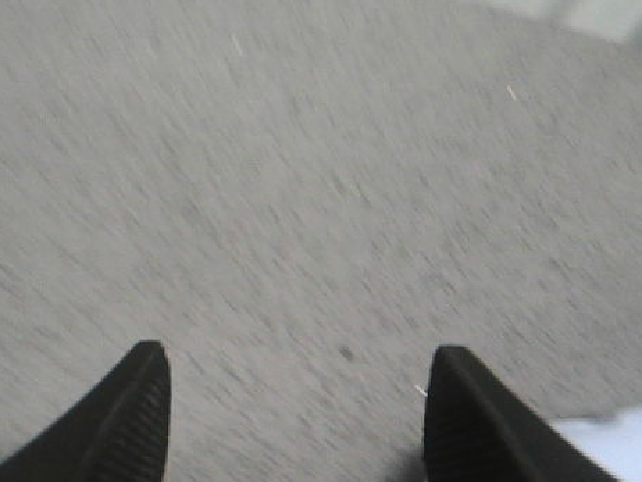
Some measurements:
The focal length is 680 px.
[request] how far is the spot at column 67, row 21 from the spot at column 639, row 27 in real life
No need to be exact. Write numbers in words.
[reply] Four hundred sixty-seven millimetres
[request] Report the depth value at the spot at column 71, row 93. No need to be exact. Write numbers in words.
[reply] Two hundred eighty-six millimetres
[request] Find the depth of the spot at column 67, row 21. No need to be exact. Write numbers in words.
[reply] Three hundred eleven millimetres
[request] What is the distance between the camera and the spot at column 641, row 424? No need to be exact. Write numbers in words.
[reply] Two hundred forty-eight millimetres
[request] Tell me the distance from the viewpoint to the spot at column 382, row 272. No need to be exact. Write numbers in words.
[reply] Three hundred two millimetres
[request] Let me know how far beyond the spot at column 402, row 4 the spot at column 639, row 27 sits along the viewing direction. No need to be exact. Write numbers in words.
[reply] One hundred seventeen millimetres
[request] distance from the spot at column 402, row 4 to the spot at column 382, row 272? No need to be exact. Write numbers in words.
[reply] Two hundred thirty millimetres
